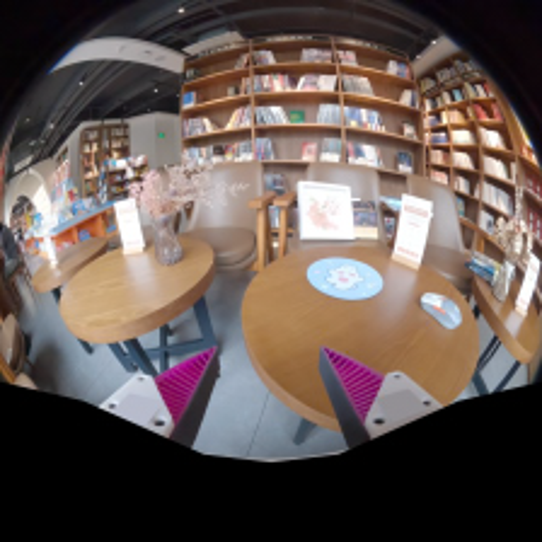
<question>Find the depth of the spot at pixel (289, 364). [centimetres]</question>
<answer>29.9 centimetres</answer>
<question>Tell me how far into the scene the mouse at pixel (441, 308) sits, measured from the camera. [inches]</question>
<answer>13.3 inches</answer>
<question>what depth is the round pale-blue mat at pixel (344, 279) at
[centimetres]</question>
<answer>50.8 centimetres</answer>
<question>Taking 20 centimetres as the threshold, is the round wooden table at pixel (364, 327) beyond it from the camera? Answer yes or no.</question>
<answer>yes</answer>
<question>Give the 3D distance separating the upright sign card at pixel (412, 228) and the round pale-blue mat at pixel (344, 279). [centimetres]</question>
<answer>28.9 centimetres</answer>
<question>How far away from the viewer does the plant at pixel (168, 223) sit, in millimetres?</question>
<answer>541 millimetres</answer>
